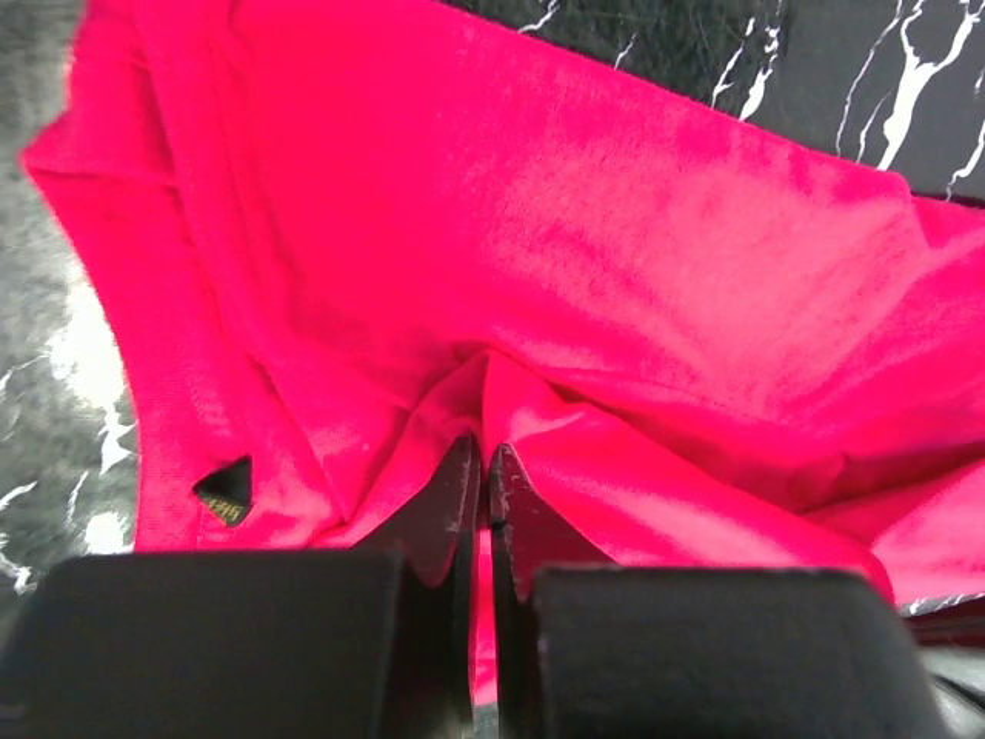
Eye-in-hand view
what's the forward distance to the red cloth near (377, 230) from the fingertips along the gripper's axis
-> 2.4 centimetres
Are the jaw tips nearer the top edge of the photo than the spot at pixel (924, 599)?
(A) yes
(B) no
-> (A) yes
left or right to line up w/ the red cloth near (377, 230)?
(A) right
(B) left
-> (B) left
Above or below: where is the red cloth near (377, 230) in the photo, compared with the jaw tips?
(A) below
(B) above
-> (B) above
